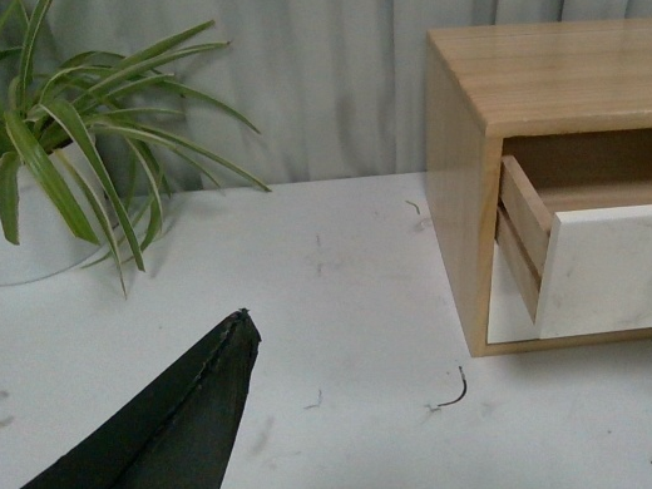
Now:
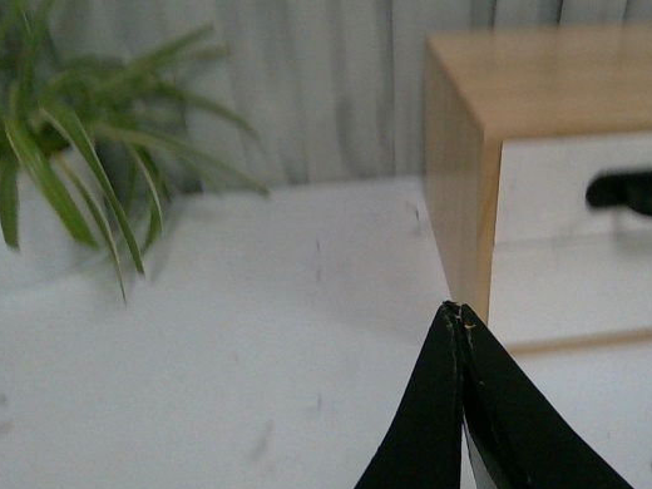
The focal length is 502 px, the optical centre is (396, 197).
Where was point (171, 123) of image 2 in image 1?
[171, 119]
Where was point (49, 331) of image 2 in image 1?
[49, 326]
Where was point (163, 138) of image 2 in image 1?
[163, 134]
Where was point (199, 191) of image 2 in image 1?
[200, 186]
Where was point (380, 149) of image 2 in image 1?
[381, 146]
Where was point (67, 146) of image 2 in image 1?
[67, 141]
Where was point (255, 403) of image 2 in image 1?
[255, 398]
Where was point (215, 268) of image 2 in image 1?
[215, 264]
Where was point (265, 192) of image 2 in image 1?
[265, 188]
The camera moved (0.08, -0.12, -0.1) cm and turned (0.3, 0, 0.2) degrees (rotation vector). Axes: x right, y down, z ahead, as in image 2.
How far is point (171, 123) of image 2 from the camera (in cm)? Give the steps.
Same point in image 1: (171, 119)
Lens distortion: small
With the camera's turn undone = (171, 119) rotated by (-0.3, 0, -0.2) degrees = (171, 122)
Parallax in y = 122 - 123 = -1 px, too small to triangulate
Estimated depth ≈ 60.3 cm
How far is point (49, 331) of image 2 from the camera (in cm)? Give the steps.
Same point in image 1: (49, 326)
Lens distortion: small
With the camera's turn undone = (49, 326) rotated by (-0.3, 0, -0.2) degrees = (49, 330)
Parallax in y = 330 - 331 = -1 px, too small to triangulate
Estimated depth ≈ 46.3 cm
